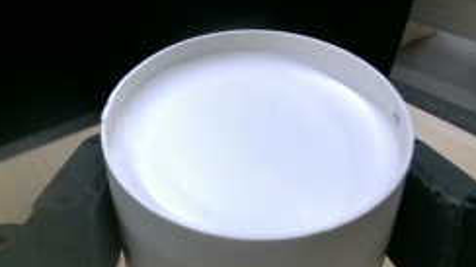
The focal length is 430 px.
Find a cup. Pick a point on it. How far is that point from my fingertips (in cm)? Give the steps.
Where the fingertips would meet: at (243, 156), depth: about 11.2 cm
Cup: at (258, 133), depth: about 8.2 cm
Ahead = object depth - fingertip depth = 8.2 - 11.2 = -3.0 cm
Right of the fingertips: about 0.1 cm
Down from the fingertips: about -0.6 cm
Total distance = sqrt(ahead^2 + right^2 + down^2) = sqrt((-3.0)^2 + 0.1^2 + (-0.6)^2) = 3.1 cm
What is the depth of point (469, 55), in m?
1.878
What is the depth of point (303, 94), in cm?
8.9
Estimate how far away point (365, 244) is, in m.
0.069
